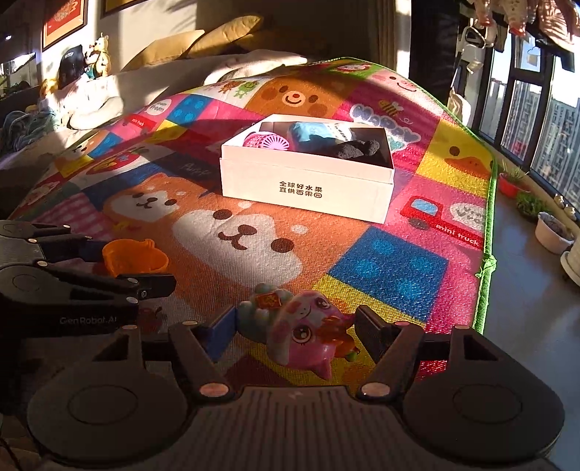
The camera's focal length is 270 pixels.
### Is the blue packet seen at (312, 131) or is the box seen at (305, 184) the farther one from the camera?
the blue packet

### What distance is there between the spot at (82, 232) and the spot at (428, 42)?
about 49.9in

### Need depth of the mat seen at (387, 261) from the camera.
about 9.9in

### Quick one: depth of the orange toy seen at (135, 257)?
about 7.6in

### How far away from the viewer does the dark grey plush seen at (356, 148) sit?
about 12.2in

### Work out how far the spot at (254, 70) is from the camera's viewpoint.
about 34.8in

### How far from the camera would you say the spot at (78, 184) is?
about 14.4in

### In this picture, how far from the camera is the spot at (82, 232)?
about 10.5in

